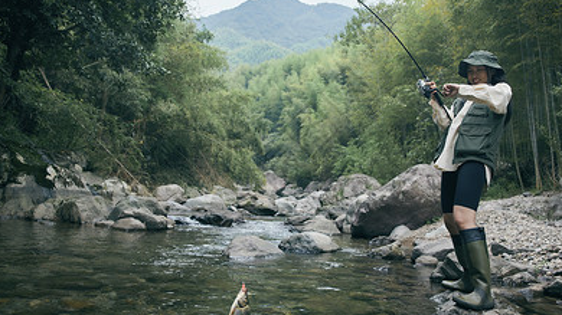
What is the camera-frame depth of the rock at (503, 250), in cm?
666.8
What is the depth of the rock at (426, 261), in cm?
636.1
